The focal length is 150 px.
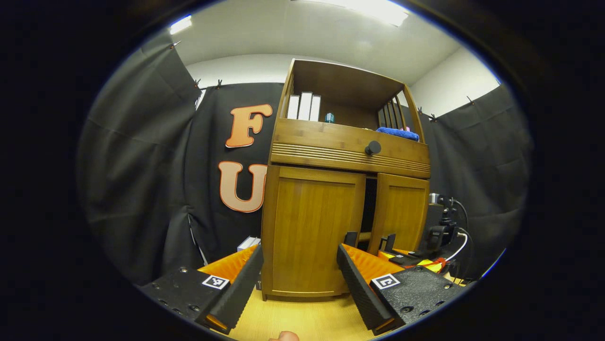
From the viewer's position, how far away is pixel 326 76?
618 millimetres

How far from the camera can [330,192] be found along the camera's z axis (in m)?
0.402

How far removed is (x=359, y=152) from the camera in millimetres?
418

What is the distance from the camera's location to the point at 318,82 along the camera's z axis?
26.37 inches

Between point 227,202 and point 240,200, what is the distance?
0.091 metres

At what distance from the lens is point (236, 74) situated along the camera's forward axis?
99.1 cm

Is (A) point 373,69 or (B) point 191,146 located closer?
(B) point 191,146

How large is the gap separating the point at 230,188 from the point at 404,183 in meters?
0.831

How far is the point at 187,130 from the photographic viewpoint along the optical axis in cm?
71.4

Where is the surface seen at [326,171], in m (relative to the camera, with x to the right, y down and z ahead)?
(0.067, -0.004, 0.405)

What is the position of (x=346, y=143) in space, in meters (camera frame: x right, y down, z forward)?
(0.130, -0.099, 0.421)

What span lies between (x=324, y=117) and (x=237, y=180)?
649 mm

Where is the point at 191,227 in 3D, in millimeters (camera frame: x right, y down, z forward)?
(-691, 382, 701)

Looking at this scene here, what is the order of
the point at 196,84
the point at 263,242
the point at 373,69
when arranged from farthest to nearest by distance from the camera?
the point at 373,69, the point at 196,84, the point at 263,242

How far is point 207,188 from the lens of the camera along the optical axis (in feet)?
2.611

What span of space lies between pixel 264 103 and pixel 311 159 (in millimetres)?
708

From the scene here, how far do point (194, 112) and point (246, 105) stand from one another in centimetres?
38.1

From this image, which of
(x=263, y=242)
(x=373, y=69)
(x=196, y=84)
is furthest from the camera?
(x=373, y=69)

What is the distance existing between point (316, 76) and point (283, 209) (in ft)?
2.381

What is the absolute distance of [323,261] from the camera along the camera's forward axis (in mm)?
376

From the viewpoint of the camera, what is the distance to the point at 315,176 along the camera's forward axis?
401mm

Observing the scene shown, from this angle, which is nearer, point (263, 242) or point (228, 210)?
point (263, 242)
